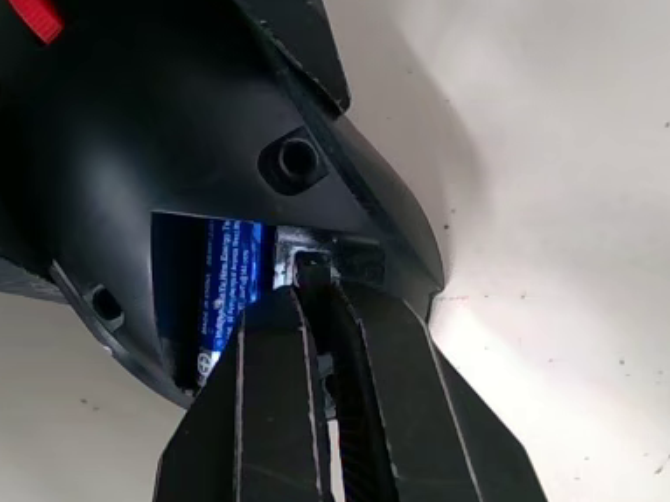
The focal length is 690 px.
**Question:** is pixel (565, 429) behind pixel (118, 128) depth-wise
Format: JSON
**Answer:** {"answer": true}

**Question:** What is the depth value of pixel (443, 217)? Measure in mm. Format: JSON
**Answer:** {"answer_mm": 126}

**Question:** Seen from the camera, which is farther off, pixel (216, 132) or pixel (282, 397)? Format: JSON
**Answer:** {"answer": "pixel (216, 132)"}

